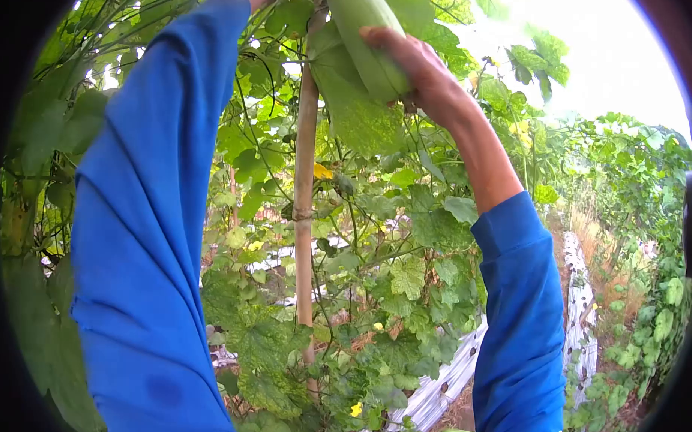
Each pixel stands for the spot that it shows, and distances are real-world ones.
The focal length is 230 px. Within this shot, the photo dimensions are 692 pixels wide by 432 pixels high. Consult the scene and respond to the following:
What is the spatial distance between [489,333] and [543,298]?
0.233ft

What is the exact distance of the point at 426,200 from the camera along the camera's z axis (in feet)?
1.890

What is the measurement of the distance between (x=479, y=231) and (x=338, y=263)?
15.66 inches

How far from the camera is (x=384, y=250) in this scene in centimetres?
76.9

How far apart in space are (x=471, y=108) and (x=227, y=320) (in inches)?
16.73

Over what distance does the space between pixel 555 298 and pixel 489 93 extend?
0.475m

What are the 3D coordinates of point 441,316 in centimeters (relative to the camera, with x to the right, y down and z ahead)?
(32.8, 34.2, 68.6)

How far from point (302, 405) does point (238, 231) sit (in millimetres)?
1326

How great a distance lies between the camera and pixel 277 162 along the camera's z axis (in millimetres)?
473

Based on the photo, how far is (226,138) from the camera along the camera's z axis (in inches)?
16.25

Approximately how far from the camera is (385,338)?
2.391ft

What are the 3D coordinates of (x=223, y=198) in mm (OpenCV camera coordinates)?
(-844, -127, 1429)

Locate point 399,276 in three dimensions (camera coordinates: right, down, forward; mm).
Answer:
(129, 146, 533)

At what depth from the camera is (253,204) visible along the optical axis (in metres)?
0.490

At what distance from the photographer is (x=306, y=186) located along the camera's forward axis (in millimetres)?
374

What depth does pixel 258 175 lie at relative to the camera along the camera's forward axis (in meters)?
0.458

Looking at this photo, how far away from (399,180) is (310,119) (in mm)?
705

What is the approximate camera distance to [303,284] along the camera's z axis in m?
0.433
